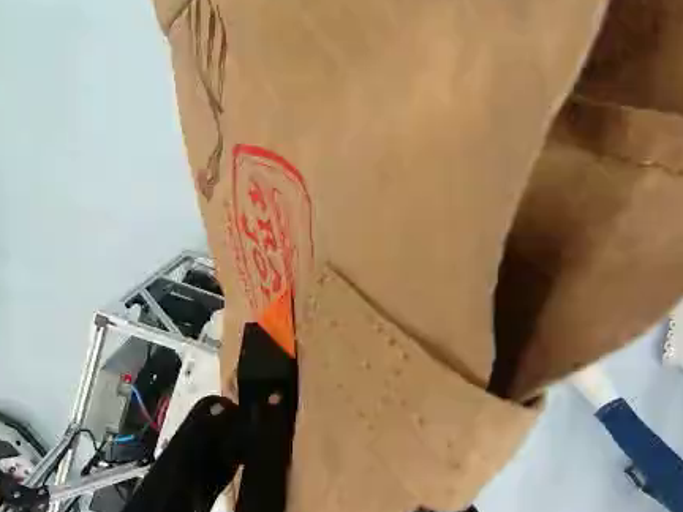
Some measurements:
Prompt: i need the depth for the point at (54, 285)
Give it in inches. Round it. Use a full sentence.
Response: The z-distance from the camera to the point at (54, 285) is 46 inches.

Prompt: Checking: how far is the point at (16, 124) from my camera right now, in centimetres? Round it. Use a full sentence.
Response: The z-distance from the camera to the point at (16, 124) is 104 centimetres.

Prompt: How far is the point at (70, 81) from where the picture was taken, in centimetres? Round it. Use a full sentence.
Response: The point at (70, 81) sits 103 centimetres from the camera.

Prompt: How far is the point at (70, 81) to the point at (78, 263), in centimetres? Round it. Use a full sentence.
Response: The actual distance between the point at (70, 81) and the point at (78, 263) is close to 57 centimetres.

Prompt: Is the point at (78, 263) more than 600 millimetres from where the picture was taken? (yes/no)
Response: yes

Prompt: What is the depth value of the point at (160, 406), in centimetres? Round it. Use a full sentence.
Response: From the viewpoint of this photo, the point at (160, 406) is 76 centimetres away.

